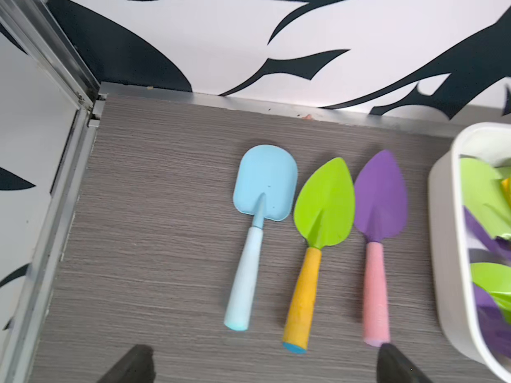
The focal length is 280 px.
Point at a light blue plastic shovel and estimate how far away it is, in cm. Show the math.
Pixel: (265, 186)
Edge pixels: (234, 329), (274, 146)
Apparent size = sqrt((274 - 234)^2 + (329 - 146)^2) = 187 px
Actual size ≈ 20.3 cm
Distance = focal length * actual size / apparent size = 280 * 20.3 / 187 = 30.4 cm
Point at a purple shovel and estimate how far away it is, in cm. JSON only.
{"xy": [381, 195], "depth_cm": 34.6}
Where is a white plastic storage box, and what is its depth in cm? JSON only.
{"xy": [494, 143], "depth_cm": 32.0}
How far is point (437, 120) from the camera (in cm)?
41.7
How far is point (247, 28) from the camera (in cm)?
30.9
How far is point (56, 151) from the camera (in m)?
0.39
